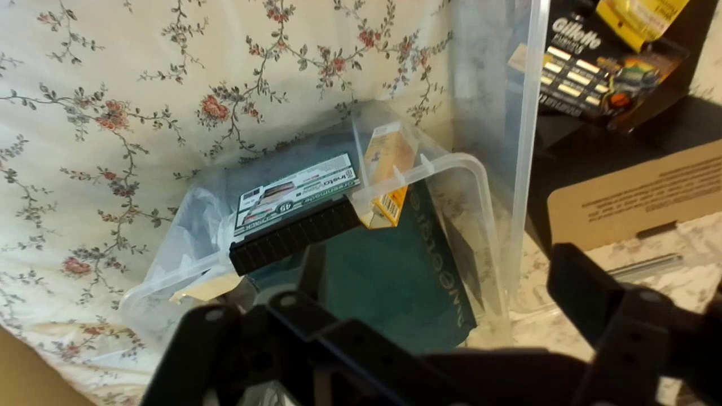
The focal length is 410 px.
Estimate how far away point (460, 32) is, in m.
0.535
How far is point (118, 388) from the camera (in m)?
0.764
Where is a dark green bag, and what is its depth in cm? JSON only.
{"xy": [389, 282], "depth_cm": 52.4}
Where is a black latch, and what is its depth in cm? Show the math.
Position in the image: (293, 234)
Edges: (231, 261), (353, 209)
Apparent span = √((353 − 231)² + (261 − 209)²) = 133 px
True span ≈ 12.5 cm
Distance from the camera = focal length × true span / apparent span = 410 × 12.5 / 133 = 38.5 cm
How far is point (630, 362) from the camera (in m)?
0.084
